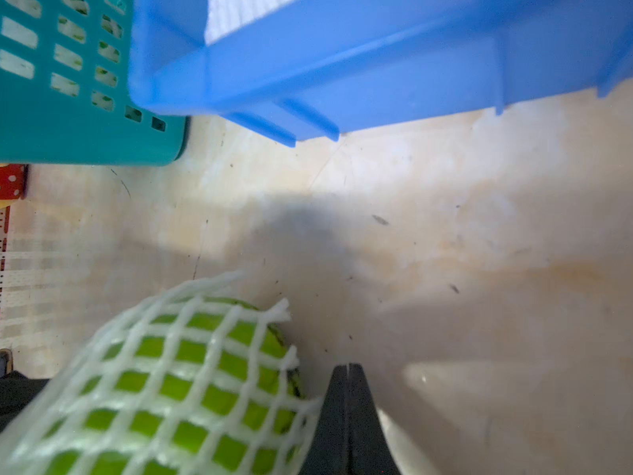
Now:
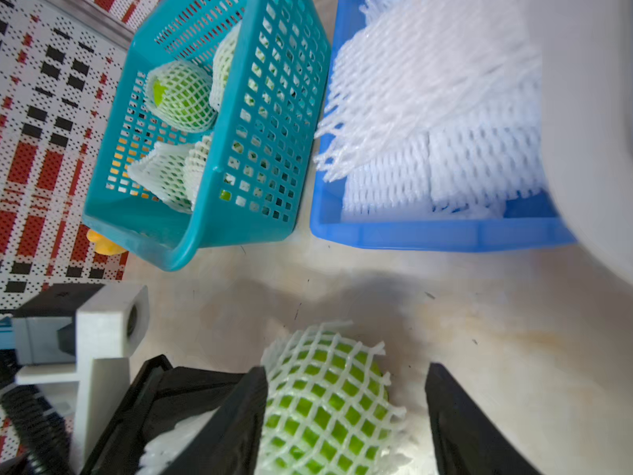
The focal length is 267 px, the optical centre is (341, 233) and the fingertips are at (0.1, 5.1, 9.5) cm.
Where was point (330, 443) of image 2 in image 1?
out of view
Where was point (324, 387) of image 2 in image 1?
[161, 414]
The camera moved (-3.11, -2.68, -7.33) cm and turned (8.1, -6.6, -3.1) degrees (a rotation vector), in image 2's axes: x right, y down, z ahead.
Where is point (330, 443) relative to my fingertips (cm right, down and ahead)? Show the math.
In image 1: out of view, so can't triangulate
Depth ≈ 13.1 cm
Right of the camera ≈ -0.5 cm
Down from the camera ≈ 9.7 cm
Offset = (right, down, depth) − fingertips = (-0.5, 9.7, 13.1) − (0.1, 5.1, 9.5) = (-0.6, 4.6, 3.6) cm
Would the fingertips close on that exact spot? no
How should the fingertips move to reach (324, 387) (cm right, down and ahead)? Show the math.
In image 1: (161, 414)
Lens distortion: small
Corrected for the turn = (161, 414) rotated by (-8.1, 6.6, 3.1) degrees = (176, 449)
Disparity in x = 176 − 324 = -148 px
Pixels from centre = 176 − 341 = -165 px
Depth = (focal length × move right − pixels from centre × move ahead) / disparity = (267 × (-3.11) − (-165) × (-7.33)) / (-148) = (-830.37 − 1209.45) / (-148) = -2039.82 / (-148) = 13.8 cm
Right of the camera ≈ -0.9 cm
Down from the camera ≈ 7.4 cm
Offset = (right, down, depth) − fingertips = (-0.9, 7.4, 13.8) − (0.1, 5.1, 9.5) = (-1.0, 2.3, 4.3) cm
Would the fingertips close on that exact spot? no
